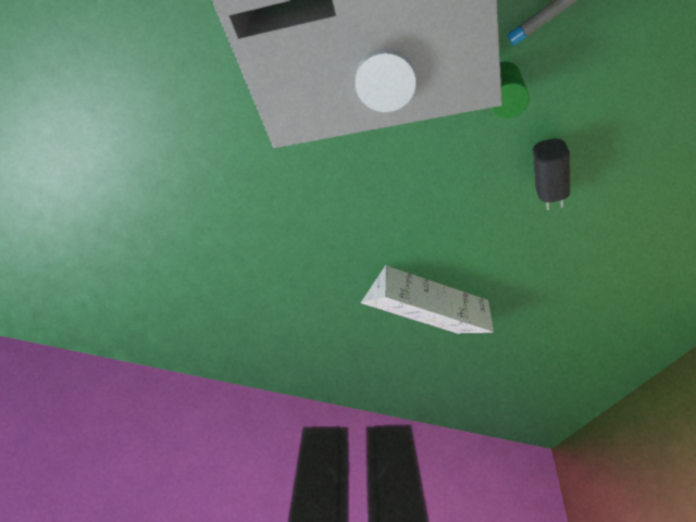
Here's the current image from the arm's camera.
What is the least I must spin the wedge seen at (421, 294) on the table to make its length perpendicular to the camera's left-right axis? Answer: 72°
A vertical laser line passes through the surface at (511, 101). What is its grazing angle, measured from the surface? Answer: 90°
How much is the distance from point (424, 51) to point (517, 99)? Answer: 10 centimeters
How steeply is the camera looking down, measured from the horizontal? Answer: 45°
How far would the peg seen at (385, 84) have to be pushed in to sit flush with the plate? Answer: 1 centimeter
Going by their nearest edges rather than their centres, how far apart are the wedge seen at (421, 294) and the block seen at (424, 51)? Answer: 21 centimeters
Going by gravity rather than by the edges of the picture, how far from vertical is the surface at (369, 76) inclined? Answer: 90°
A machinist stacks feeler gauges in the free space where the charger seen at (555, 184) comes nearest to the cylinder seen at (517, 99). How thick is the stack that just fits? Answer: 6 centimeters
